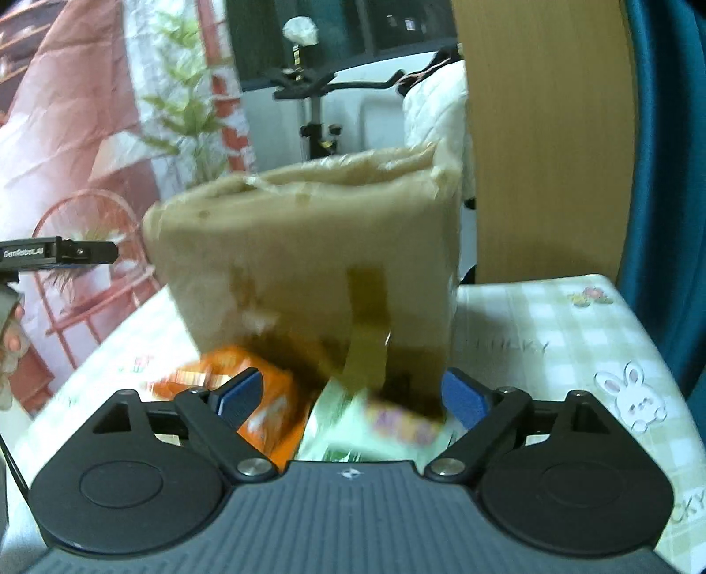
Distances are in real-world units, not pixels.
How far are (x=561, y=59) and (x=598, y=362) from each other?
1.514 feet

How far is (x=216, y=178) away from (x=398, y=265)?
1.072 m

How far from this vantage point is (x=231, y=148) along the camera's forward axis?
107.8cm

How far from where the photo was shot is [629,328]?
0.319 m

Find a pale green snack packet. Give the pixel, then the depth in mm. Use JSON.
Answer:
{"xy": [374, 423], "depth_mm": 200}

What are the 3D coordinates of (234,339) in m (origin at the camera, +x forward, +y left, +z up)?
(0.311, 0.113, -0.048)

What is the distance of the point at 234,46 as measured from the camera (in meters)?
1.348

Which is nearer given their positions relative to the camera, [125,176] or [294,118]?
[125,176]

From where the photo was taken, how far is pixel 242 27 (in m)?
1.332

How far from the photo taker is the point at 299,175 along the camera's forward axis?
1.345 feet

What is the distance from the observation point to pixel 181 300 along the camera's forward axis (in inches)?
12.23

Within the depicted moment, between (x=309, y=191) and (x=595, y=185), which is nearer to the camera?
(x=309, y=191)

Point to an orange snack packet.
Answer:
(264, 402)

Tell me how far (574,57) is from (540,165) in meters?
0.214

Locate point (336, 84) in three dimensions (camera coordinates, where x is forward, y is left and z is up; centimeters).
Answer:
(121.8, 5.2, 88.4)

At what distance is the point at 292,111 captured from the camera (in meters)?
1.561

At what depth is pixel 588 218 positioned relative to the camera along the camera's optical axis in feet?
1.497

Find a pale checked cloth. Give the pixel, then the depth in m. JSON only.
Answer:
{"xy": [574, 345], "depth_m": 0.327}

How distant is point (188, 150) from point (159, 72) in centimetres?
31.8

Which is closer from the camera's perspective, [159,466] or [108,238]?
[159,466]
